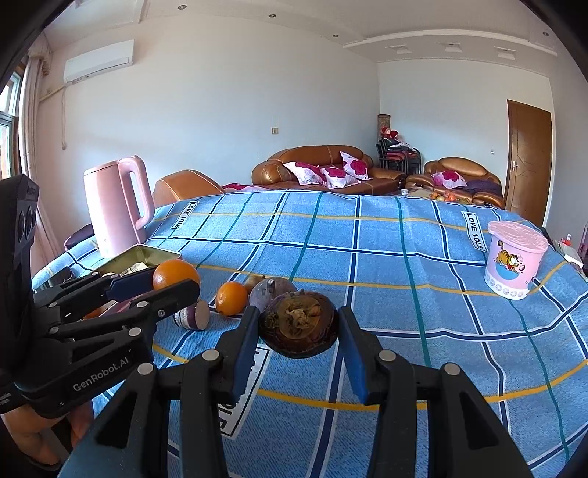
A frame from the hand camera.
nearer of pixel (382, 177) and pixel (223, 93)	Pixel (223, 93).
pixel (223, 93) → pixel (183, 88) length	0.48 m.
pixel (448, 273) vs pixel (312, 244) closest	Pixel (448, 273).
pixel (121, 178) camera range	0.36 m.
